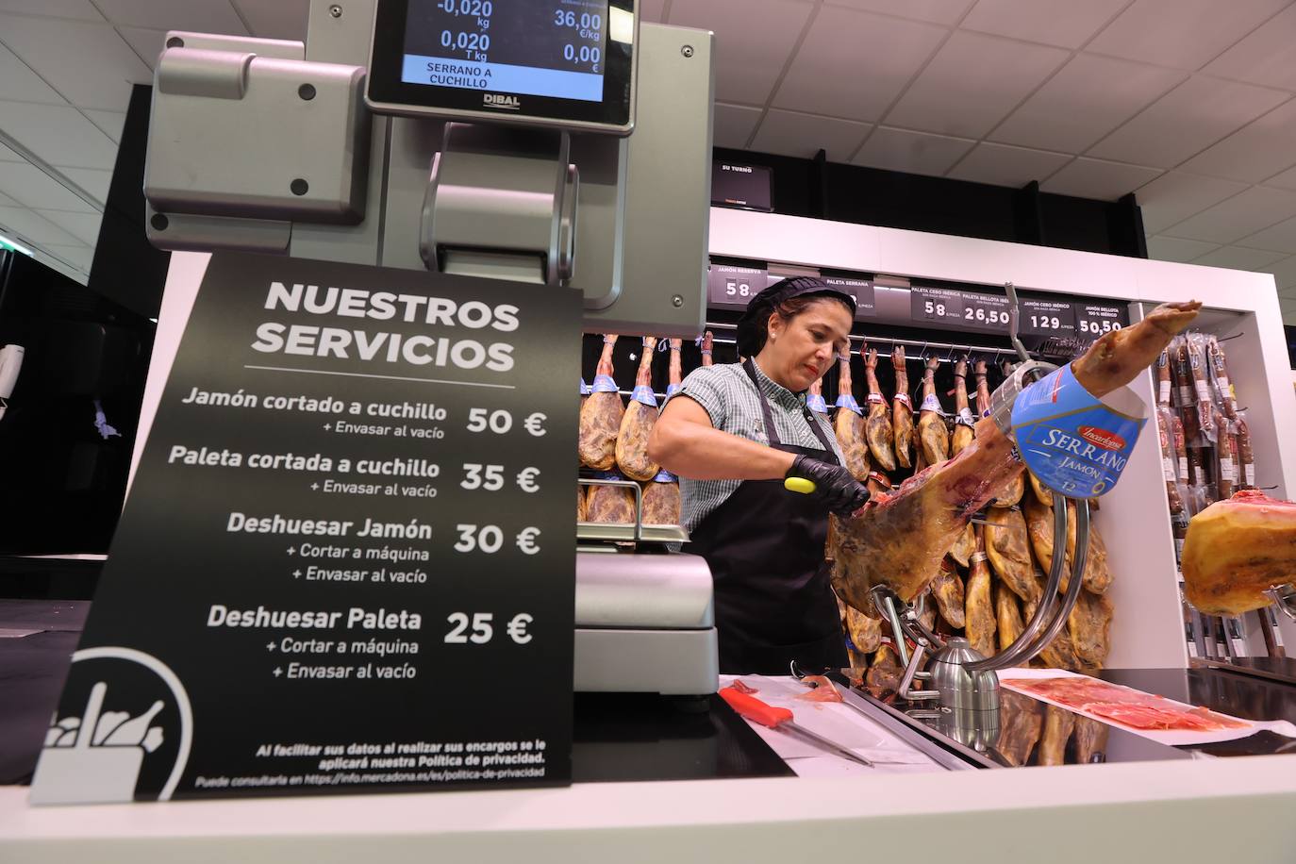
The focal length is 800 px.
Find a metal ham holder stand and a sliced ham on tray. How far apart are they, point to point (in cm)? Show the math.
Metal ham holder stand: at (956, 656), depth: about 92.4 cm
Sliced ham on tray: at (1125, 705), depth: about 94.0 cm
Gap across the image: about 21.3 cm
Depth gap = 94.0 - 92.4 = 1.6 cm
Distance = sqrt(gap across the image^2 + depth gap^2) = sqrt(21.3^2 + 1.6^2) = 21.4 cm
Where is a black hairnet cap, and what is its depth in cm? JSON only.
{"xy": [772, 301], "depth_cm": 207.0}
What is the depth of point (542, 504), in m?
0.57
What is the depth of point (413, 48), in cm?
73.0
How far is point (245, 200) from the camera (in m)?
0.75
